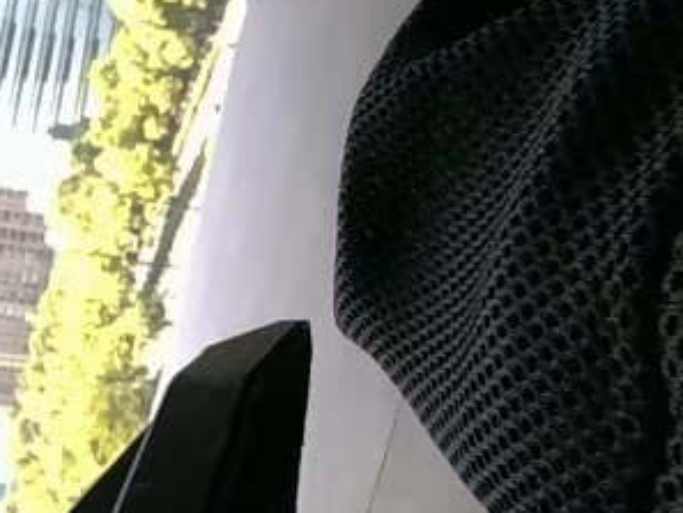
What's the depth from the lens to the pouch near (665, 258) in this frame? 3.6 in.
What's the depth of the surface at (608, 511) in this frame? 3.7 in.
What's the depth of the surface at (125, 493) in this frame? 2.7 in.
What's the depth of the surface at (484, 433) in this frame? 4.9 in.
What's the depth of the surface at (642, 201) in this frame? 3.8 in.
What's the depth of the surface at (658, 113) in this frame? 4.1 in.
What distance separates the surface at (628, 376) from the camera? 3.7 in.
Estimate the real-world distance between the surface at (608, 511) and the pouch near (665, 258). 1.1 in.
